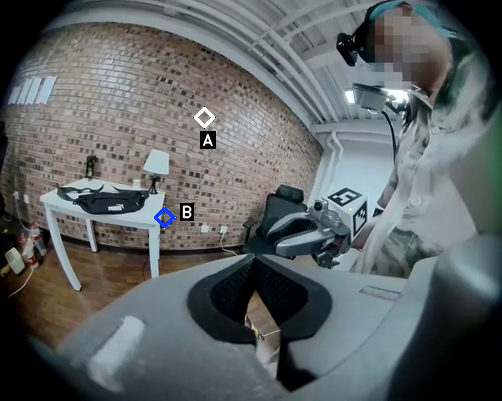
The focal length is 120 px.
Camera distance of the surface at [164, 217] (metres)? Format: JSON {"result_m": 1.03}
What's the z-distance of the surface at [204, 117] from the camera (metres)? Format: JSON {"result_m": 0.98}
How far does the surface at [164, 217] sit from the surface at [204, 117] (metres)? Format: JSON {"result_m": 1.07}
